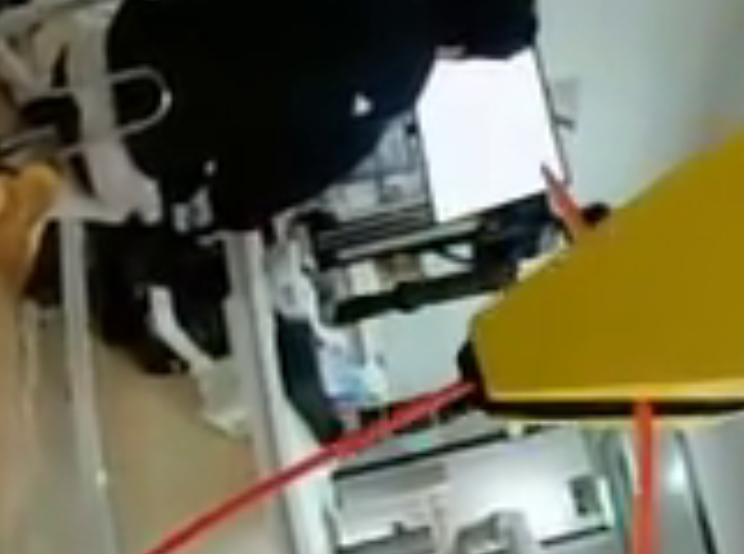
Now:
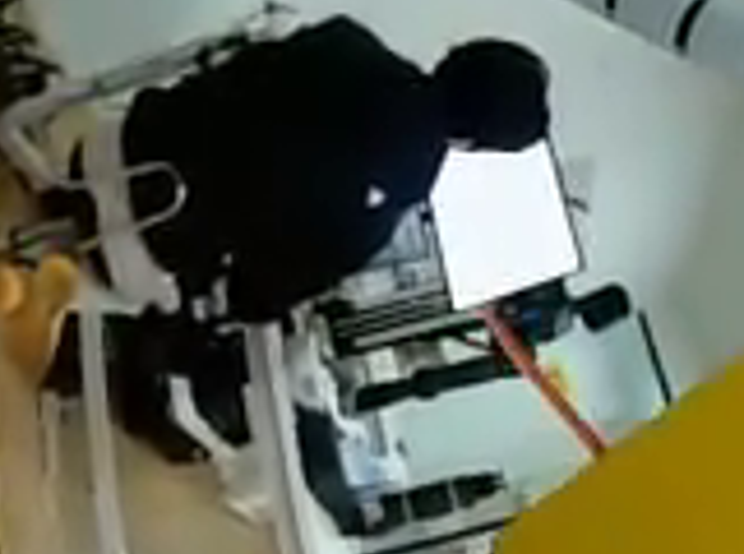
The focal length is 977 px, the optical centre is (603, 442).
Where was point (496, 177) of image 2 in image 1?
[483, 90]
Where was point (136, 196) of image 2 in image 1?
[119, 101]
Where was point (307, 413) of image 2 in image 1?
[287, 322]
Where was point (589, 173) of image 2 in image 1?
[575, 91]
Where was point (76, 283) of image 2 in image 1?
[57, 191]
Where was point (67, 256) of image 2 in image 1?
[48, 163]
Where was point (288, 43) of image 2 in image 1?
out of view
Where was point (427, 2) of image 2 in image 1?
out of view
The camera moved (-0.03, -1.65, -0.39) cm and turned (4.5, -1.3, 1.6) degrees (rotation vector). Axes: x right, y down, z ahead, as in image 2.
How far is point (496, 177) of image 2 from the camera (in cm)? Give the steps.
In image 1: (483, 90)
Lens distortion: too large to triangulate
Depth ≈ 240.9 cm
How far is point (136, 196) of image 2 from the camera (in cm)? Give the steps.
In image 1: (119, 101)
Lens distortion: too large to triangulate
Depth ≈ 153.7 cm
